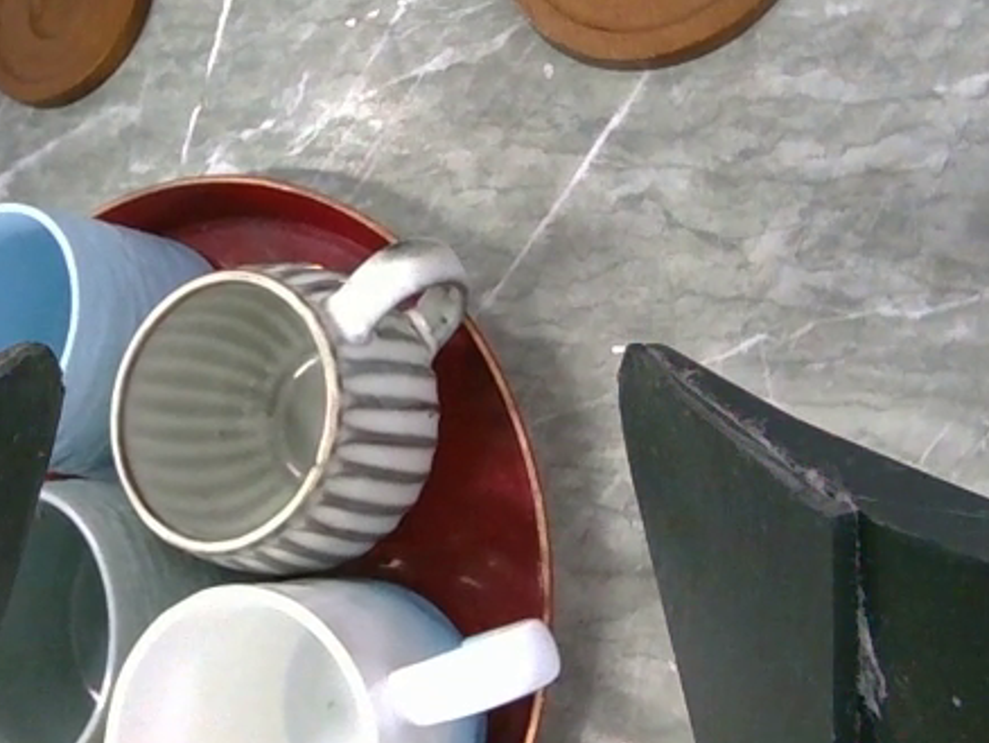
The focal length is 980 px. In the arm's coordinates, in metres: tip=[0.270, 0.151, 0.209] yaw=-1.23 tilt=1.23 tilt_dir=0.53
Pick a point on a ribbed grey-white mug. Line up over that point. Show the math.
Ribbed grey-white mug: pixel (274, 403)
Where the gripper would land: (652, 461)
Error right in the picture ≈ -0.130 m
Error up in the picture ≈ 0.024 m
Picture right, in the arm's axes = (cos(yaw), sin(yaw)) = (cos(-1.23), sin(-1.23)) = (0.334, -0.942)
Picture up, in the arm's axes = (-sin(yaw), cos(yaw)) = (0.942, 0.334)
Move = error right · picture right + error up · picture up = -0.130 · (0.334, -0.942) + 0.024 · (0.942, 0.334) = (-0.021, 0.130) m
New position = tip + move = (0.270, 0.151) + (-0.021, 0.130) = (0.249, 0.281) m
Length of the move = √((-0.021)² + 0.130²) = 0.132 m
Lined up already (within 0.02 m)? 0.132 ≥ 0.02, so no
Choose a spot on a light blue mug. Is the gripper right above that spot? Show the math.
Light blue mug: pixel (34, 287)
Where the gripper would land: (652, 461)
Error right in the picture ≈ -0.219 m
Error up in the picture ≈ 0.070 m
Picture right, in the arm's axes = (cos(yaw), sin(yaw)) = (cos(-1.23), sin(-1.23)) = (0.334, -0.942)
Picture up, in the arm's axes = (-sin(yaw), cos(yaw)) = (0.942, 0.334)
Move = error right · picture right + error up · picture up = -0.219 · (0.334, -0.942) + 0.070 · (0.942, 0.334) = (-0.007, 0.230) m
New position = tip + move = (0.270, 0.151) + (-0.007, 0.230) = (0.263, 0.381) m
Length of the move = √((-0.007)² + 0.230²) = 0.230 m
Lined up (within 0.02 m)? 0.230 ≥ 0.02, so no
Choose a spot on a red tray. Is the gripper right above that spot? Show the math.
Red tray: pixel (466, 549)
Where the gripper would land: (652, 461)
Error right in the picture ≈ -0.064 m
Error up in the picture ≈ -0.027 m
Picture right, in the arm's axes = (cos(yaw), sin(yaw)) = (cos(-1.23), sin(-1.23)) = (0.334, -0.942)
Picture up, in the arm's axes = (-sin(yaw), cos(yaw)) = (0.942, 0.334)
Move = error right · picture right + error up · picture up = -0.064 · (0.334, -0.942) + (-0.027) · (0.942, 0.334) = (-0.047, 0.051) m
New position = tip + move = (0.270, 0.151) + (-0.047, 0.051) = (0.223, 0.202) m
Length of the move = √((-0.047)² + 0.051²) = 0.069 m
Lined up (within 0.02 m)? 0.069 ≥ 0.02, so no
